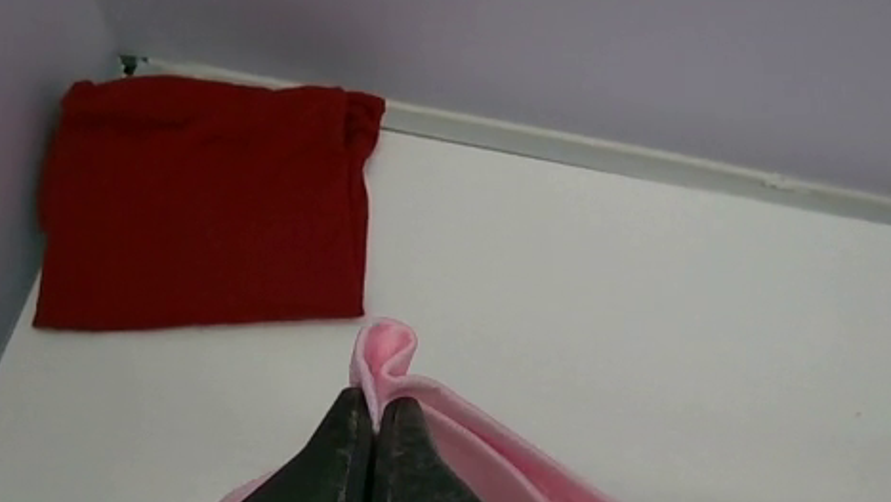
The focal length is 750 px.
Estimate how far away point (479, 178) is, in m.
0.647
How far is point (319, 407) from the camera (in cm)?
54.1
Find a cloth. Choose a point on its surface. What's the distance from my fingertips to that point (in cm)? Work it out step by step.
Where the fingertips would meet: at (386, 403), depth ≈ 14.9 cm
Cloth: at (201, 201), depth ≈ 58.0 cm
Ahead = object depth - fingertip depth = 58.0 - 14.9 = 43.1 cm
Right of the fingertips ≈ -16.1 cm
Down from the fingertips ≈ -11.0 cm
Straight-line distance = √(ahead² + right² + down²) = √(43.1² + (-16.1)² + (-11.0)²) = 47.3 cm
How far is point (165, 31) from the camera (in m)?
0.657
